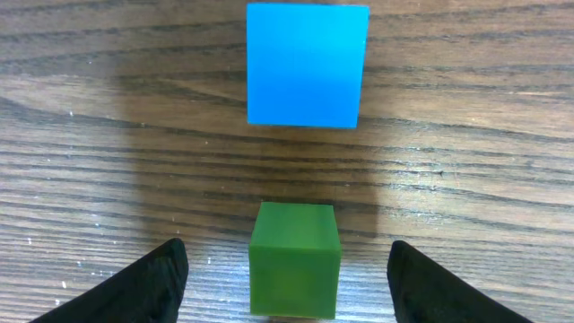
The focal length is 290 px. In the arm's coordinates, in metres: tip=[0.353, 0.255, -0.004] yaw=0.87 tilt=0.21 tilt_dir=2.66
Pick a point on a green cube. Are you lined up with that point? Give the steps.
Green cube: pixel (295, 256)
Going straight down, the gripper lands at: (286, 254)
Offset right in the image: about 0.003 m
Offset up in the image: about 0.010 m
Image right, in the arm's axes = (cos(yaw), sin(yaw)) = (cos(0.87), sin(0.87)) = (0.645, 0.764)
Image up, in the arm's axes = (-sin(yaw), cos(yaw)) = (-0.764, 0.645)
Move = offset right * image right + offset up * image up = 0.003 * (0.645, 0.764) + 0.010 * (-0.764, 0.645) = (-0.006, 0.009) m
Target = tip + move = (0.353, 0.255) + (-0.006, 0.009) = (0.347, 0.264) m
Length of the move = sqrt((-0.006)^2 + 0.009^2) = 0.011 m
Lined up (within 0.02 m)? 0.011 < 0.02, so yes
